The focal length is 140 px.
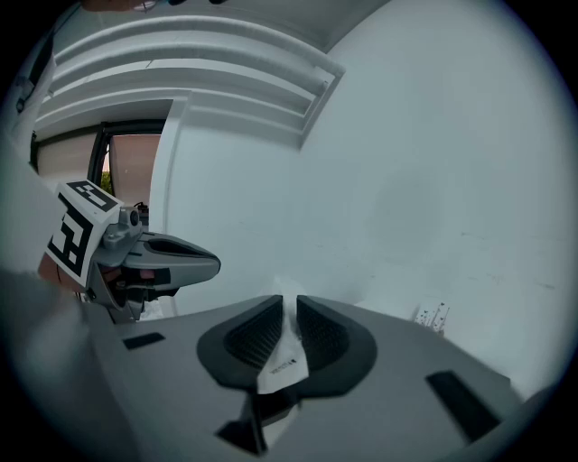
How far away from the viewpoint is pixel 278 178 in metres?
0.95

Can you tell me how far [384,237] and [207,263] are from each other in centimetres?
48.8

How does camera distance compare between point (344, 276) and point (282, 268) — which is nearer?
point (344, 276)

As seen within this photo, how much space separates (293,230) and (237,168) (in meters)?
0.58

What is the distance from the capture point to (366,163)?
47.0cm

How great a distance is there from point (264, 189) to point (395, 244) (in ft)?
2.68

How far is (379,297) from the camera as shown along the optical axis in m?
0.40

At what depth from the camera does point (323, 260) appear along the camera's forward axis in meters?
0.68

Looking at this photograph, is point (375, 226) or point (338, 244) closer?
point (375, 226)

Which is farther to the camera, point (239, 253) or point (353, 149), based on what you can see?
point (239, 253)

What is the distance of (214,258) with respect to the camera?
13.9 cm

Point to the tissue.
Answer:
(284,359)

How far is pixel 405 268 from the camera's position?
334mm

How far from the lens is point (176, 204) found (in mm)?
702

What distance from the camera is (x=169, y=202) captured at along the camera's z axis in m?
0.68

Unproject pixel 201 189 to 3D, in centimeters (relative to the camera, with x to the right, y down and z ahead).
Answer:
(-56.1, -25.1, 75.5)

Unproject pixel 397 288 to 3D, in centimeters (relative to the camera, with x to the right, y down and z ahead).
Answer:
(33.6, 18.5, 34.5)

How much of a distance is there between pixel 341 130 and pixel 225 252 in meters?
1.01
